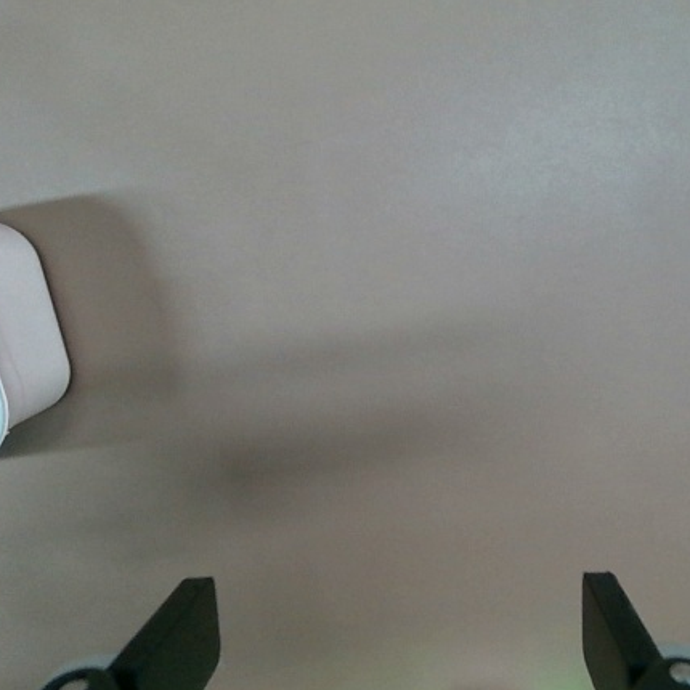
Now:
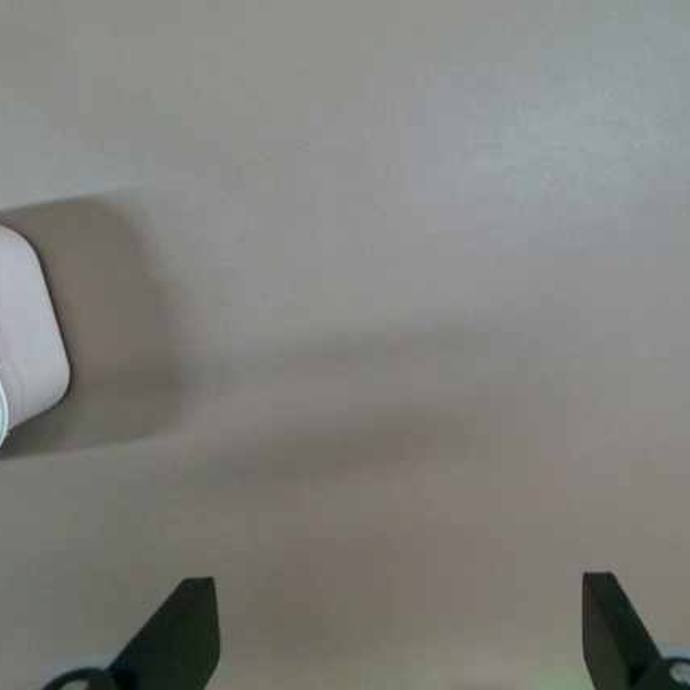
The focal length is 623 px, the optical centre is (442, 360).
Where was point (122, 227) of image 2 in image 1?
[123, 225]
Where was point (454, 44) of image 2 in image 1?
[456, 43]
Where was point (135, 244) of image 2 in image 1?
[136, 243]
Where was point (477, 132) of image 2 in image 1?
[478, 131]
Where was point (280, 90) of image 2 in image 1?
[281, 89]
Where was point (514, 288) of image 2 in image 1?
[515, 287]
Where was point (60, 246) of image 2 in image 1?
[60, 244]
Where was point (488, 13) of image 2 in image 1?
[489, 12]
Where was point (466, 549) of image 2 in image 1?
[466, 549]
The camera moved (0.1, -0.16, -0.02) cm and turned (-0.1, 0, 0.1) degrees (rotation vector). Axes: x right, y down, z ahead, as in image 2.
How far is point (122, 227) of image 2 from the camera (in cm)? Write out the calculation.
Match in image 1: (123, 225)
Lens distortion: small
With the camera's turn undone = (123, 225) rotated by (0.1, 0, -0.1) degrees = (123, 224)
Parallax in y = 224 − 227 = -3 px, too small to triangulate
Estimated depth ≈ 62.5 cm
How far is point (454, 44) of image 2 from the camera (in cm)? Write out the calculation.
Match in image 1: (456, 43)
Lens distortion: small
With the camera's turn undone = (456, 43) rotated by (0.1, 0, -0.1) degrees = (455, 42)
Parallax in y = 42 − 44 = -2 px, too small to triangulate
Estimated depth ≈ 56.9 cm
